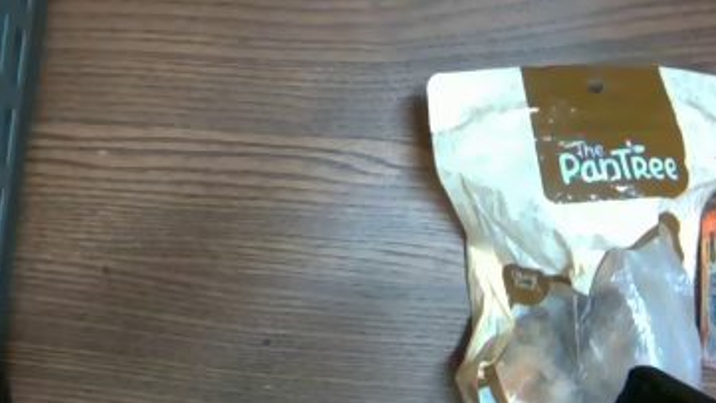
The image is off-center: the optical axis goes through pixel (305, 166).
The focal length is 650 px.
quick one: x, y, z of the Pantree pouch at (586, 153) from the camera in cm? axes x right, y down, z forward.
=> (12.3, -0.6, 28.1)
